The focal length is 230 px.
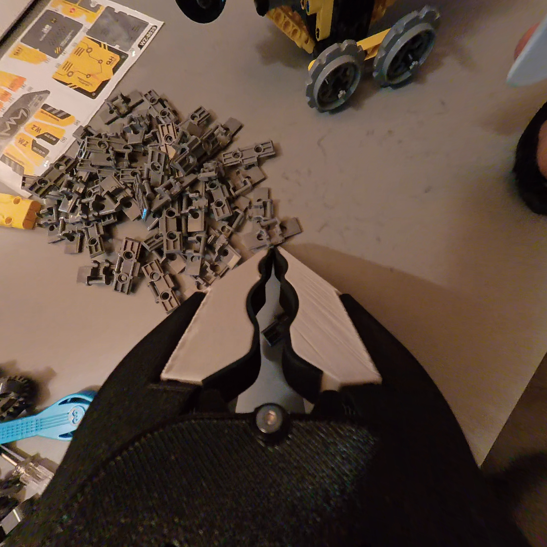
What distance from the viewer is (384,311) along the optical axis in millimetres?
142

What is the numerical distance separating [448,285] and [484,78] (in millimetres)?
153

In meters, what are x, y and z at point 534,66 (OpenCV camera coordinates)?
(0.093, -0.074, 0.082)

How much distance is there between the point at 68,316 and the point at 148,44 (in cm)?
23.7

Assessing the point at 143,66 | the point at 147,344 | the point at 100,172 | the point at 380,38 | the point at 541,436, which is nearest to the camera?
the point at 147,344

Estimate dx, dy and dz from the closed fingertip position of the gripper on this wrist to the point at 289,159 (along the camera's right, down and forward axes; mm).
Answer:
(12, -68, 15)

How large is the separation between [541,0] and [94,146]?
1.134 ft

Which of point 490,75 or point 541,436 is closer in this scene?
point 541,436

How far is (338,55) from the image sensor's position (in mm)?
133

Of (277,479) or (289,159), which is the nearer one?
(277,479)

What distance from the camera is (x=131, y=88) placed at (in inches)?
7.65

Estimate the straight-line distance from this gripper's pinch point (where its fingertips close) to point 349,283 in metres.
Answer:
0.05

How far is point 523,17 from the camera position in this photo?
168 mm

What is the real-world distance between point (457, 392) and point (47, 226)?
29.7 centimetres

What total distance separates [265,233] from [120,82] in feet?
0.62

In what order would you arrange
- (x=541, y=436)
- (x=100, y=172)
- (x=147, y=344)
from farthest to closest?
(x=100, y=172)
(x=541, y=436)
(x=147, y=344)

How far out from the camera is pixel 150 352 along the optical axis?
71mm

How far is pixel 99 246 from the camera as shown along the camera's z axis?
159mm

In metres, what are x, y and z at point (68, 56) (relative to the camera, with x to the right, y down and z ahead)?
(-0.186, -0.197, 0.208)

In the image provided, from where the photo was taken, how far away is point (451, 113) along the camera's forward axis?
6.32 inches

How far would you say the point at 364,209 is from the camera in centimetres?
15.5

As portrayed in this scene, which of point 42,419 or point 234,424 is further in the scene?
point 42,419

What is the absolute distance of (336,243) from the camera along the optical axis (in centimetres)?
15.3

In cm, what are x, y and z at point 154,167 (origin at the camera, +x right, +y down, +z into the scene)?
(-8.2, -7.3, 15.7)

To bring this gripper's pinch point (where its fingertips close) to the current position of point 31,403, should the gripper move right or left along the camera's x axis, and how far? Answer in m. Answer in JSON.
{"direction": "left", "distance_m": 0.161}

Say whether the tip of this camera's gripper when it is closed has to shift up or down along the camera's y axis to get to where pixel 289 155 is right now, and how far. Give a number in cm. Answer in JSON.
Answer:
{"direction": "up", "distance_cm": 7.2}

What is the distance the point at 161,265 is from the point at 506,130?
250 millimetres
